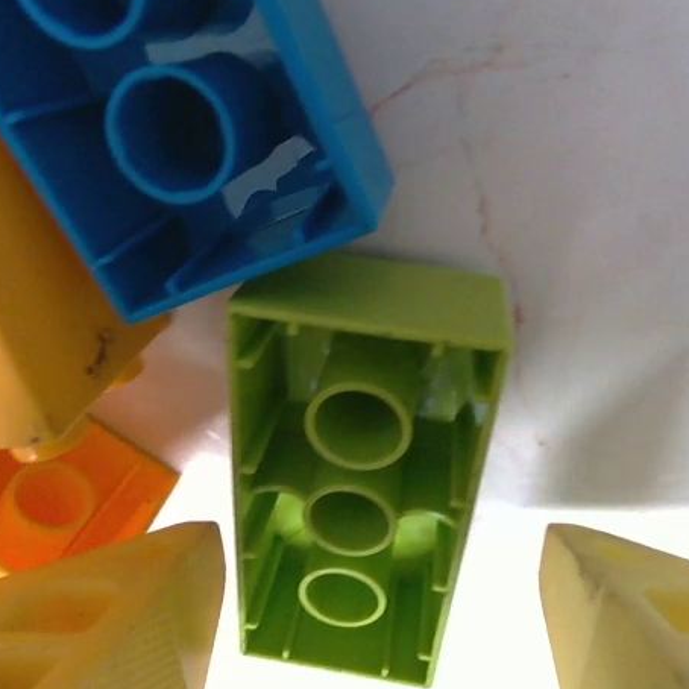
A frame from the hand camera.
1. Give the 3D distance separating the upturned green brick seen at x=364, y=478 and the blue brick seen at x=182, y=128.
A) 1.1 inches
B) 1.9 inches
B
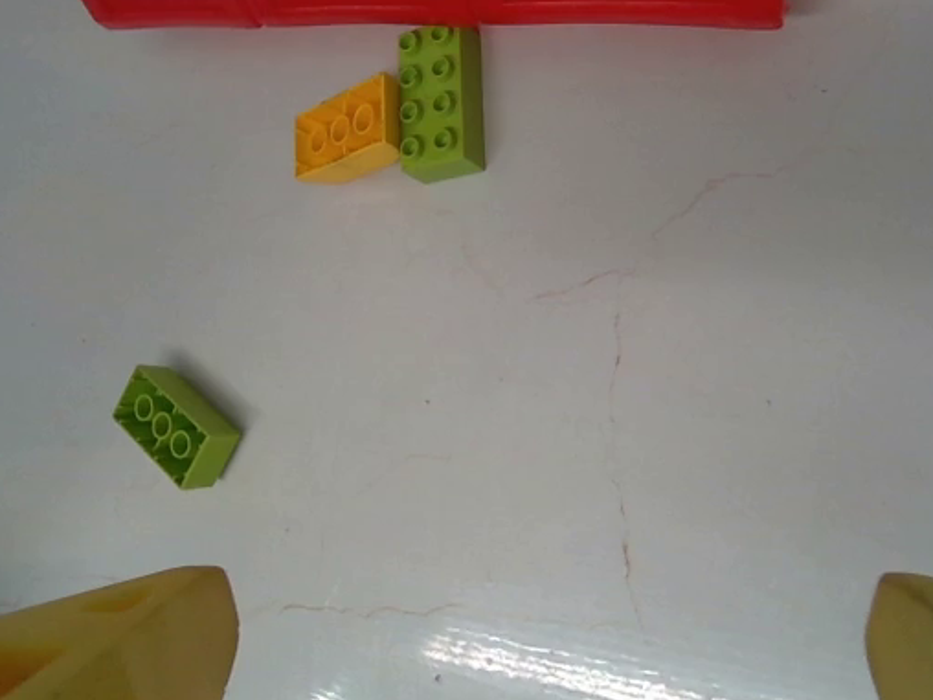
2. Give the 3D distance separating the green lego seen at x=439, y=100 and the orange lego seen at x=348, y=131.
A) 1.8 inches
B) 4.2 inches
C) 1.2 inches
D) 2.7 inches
A
